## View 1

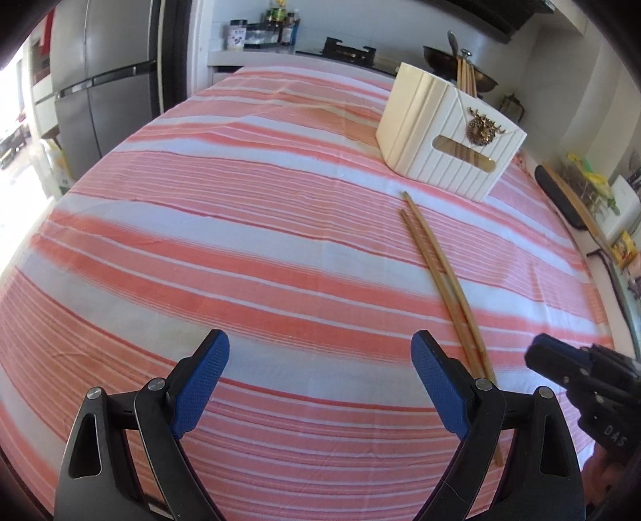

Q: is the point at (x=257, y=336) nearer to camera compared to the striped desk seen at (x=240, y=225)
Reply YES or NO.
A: YES.
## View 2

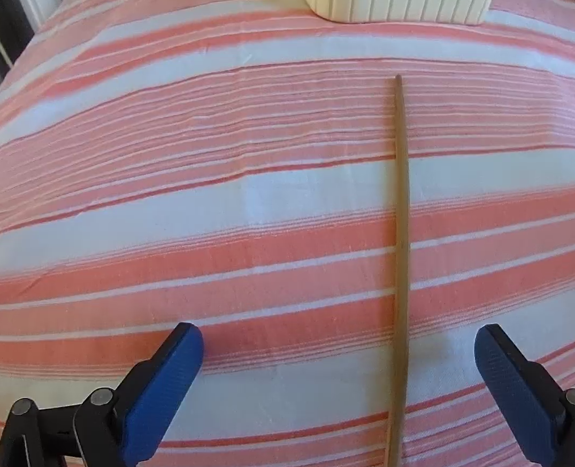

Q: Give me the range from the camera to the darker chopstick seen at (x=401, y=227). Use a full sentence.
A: Relative to the camera, the darker chopstick seen at (x=401, y=227) sits at a depth of 13.1 centimeters.
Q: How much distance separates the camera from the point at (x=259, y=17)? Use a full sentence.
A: From the lens, the point at (x=259, y=17) is about 20.8 centimeters away.
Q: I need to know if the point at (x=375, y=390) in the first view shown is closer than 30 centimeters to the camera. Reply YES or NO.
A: YES.
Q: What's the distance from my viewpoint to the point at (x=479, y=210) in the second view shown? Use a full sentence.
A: The point at (x=479, y=210) in the second view shown has a depth from the camera of 13.2 centimeters.
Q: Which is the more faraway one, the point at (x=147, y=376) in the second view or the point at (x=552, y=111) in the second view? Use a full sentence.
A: Ranking the point at (x=147, y=376) in the second view and the point at (x=552, y=111) in the second view by depth, the farther comes out as the point at (x=552, y=111) in the second view.
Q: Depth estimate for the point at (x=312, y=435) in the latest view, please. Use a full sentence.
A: Measured from the camera, the point at (x=312, y=435) in the latest view is 9.9 centimeters away.
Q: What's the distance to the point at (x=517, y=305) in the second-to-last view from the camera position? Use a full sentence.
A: The distance from the camera to the point at (x=517, y=305) in the second-to-last view is 18.1 centimeters.
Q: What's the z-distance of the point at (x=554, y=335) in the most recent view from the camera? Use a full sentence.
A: The distance from the camera to the point at (x=554, y=335) in the most recent view is 10.3 centimeters.
